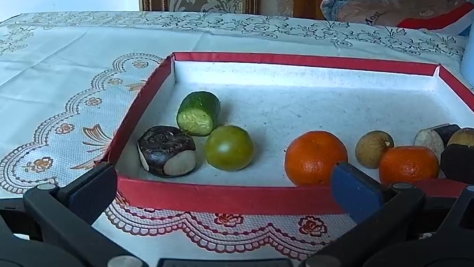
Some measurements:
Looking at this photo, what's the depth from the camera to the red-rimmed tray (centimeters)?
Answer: 18.9 cm
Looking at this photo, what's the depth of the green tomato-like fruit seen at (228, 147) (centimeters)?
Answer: 22.9 cm
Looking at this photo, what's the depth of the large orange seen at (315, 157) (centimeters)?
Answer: 20.9 cm
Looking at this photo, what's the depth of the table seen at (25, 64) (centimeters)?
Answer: 41.3 cm
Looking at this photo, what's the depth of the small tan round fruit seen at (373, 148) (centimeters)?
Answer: 22.8 cm
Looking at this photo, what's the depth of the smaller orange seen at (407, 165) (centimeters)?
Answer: 19.6 cm
